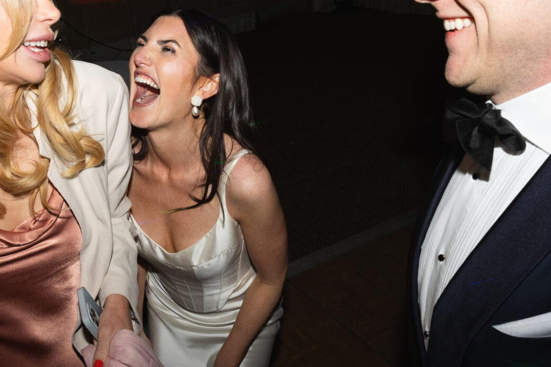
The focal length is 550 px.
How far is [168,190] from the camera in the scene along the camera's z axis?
2.15 metres

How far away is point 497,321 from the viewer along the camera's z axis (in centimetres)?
116

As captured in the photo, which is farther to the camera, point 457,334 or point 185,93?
point 185,93

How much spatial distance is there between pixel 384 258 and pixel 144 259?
89.7 inches

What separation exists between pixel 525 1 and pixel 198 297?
1535 mm

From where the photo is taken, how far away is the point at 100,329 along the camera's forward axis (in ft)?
5.16

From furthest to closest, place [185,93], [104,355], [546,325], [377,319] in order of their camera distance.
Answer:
1. [377,319]
2. [185,93]
3. [104,355]
4. [546,325]

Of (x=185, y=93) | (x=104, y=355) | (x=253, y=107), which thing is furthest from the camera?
(x=253, y=107)

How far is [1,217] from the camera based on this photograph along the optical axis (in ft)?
5.23

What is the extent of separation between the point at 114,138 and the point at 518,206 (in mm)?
1211

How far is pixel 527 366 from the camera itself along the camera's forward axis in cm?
114

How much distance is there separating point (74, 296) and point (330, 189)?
3.57 metres

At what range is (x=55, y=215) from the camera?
5.56 feet

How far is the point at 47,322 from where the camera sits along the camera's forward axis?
1.71 m

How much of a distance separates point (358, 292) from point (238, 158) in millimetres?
2060

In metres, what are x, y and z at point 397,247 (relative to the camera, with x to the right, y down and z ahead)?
(0.86, 0.47, 4.21)

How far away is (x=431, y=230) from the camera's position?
4.98 feet

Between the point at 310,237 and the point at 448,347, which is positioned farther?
the point at 310,237

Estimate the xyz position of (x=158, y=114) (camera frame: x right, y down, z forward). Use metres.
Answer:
(-0.43, -0.25, 1.96)

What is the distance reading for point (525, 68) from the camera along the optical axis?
3.90 feet

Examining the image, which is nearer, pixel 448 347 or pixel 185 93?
pixel 448 347

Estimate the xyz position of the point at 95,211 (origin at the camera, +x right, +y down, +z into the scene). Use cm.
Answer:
(-58, 9, 170)

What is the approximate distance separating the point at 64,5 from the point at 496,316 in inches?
354
